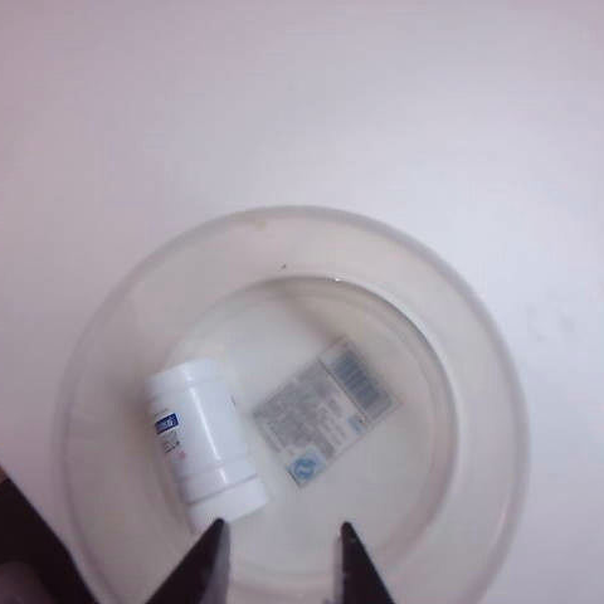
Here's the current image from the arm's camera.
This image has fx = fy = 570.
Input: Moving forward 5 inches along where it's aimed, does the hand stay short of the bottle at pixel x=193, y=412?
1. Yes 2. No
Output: 2
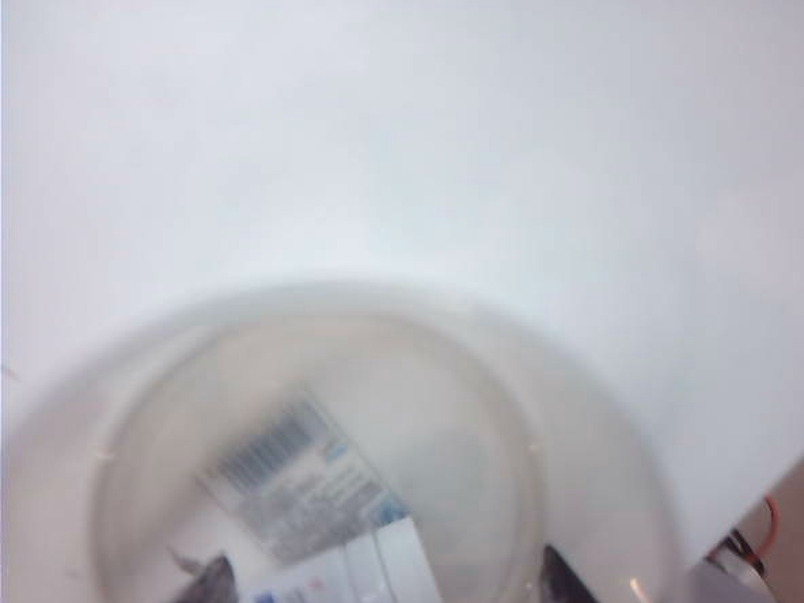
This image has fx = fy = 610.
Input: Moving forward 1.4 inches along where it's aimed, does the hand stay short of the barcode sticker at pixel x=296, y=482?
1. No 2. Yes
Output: 2
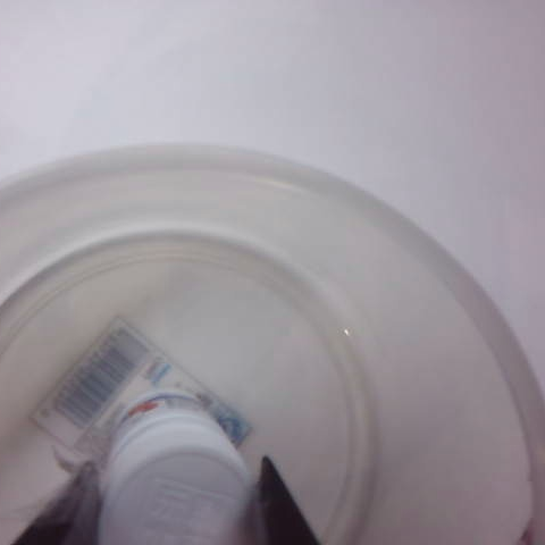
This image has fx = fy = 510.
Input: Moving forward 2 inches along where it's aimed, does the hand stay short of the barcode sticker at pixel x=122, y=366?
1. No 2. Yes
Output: 2
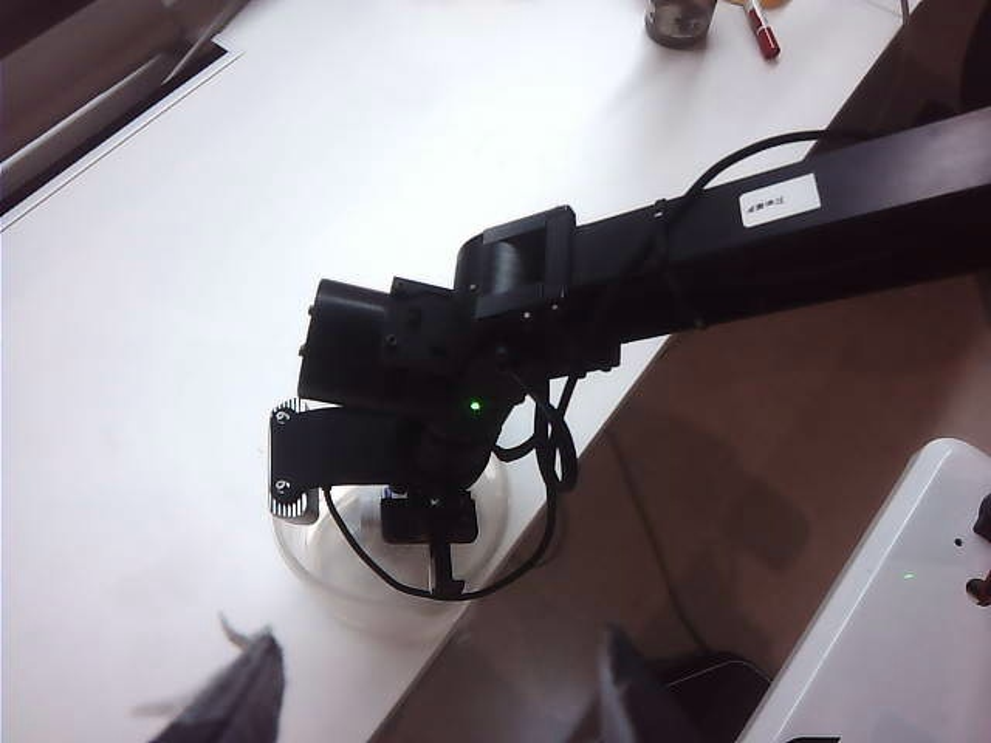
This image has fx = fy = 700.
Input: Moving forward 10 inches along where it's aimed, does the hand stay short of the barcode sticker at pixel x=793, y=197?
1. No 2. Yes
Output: 1
